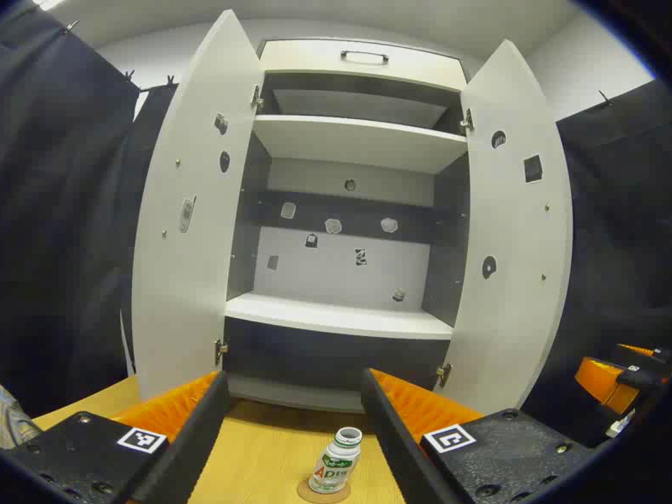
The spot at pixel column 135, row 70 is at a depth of 797 millimeters.
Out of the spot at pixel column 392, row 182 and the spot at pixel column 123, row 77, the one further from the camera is the spot at pixel column 123, row 77.
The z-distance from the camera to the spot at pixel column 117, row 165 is 768 millimeters.
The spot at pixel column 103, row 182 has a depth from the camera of 702 millimeters.
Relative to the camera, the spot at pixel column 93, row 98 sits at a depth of 545 millimeters.
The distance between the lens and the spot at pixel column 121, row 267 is 795 millimeters.
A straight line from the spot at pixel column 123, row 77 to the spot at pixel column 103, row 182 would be 591 millimeters long.
